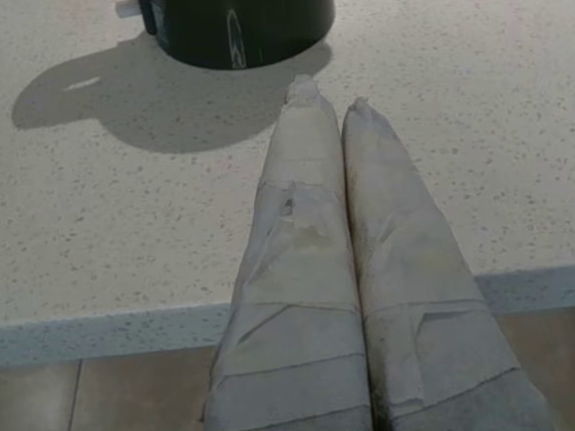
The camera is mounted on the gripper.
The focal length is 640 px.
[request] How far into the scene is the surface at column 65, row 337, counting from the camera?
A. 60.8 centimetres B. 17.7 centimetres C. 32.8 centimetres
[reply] C
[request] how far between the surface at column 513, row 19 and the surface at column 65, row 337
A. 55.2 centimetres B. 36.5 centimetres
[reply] B
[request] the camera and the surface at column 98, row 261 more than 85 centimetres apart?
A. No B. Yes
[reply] A
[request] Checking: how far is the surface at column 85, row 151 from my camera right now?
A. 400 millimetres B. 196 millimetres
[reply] A
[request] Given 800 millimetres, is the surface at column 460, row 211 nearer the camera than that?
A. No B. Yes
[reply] B
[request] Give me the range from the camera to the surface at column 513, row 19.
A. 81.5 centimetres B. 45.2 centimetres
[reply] B
